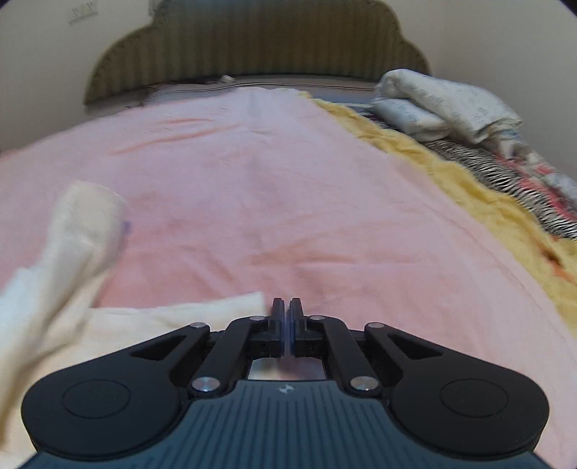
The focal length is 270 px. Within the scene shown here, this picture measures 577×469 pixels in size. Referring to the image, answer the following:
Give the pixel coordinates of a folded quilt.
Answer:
(447,105)

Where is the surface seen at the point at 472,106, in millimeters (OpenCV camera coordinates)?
(476, -357, 507)

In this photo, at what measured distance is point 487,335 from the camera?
0.442 feet

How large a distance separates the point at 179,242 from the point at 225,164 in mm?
135

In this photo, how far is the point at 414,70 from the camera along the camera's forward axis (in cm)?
133.6

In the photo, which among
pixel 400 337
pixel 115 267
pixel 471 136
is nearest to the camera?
pixel 400 337

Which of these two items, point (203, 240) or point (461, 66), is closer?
point (203, 240)

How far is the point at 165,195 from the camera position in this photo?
23.9cm

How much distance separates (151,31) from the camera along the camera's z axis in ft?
2.743

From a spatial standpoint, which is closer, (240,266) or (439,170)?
(240,266)

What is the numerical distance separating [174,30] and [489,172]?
1343 mm

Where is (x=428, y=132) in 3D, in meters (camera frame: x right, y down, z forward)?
(0.315, -0.251, 0.506)

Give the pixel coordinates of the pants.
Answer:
(72,271)

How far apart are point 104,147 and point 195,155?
0.206m

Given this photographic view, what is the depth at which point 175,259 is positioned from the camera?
0.176 metres

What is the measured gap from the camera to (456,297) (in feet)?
0.524

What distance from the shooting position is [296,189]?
0.828 feet

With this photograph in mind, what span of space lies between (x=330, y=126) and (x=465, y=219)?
27.5 cm

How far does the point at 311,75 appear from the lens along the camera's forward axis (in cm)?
122.7
